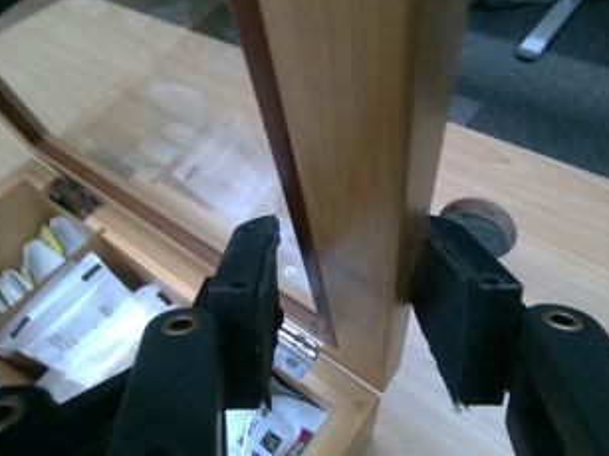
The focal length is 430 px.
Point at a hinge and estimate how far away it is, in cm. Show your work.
Pixel: (298, 347)
Edge pixels: (281, 368), (304, 333)
Size in pixels = √((304 − 281)² + (368 − 333)²) = 42 px
Real size ≈ 1.6 cm
Depth = focal length × real size ÷ size in pixels = 430 × 1.6 ÷ 42 = 16.4 cm
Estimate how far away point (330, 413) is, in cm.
15.2
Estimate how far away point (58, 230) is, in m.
0.242
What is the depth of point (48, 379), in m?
0.194
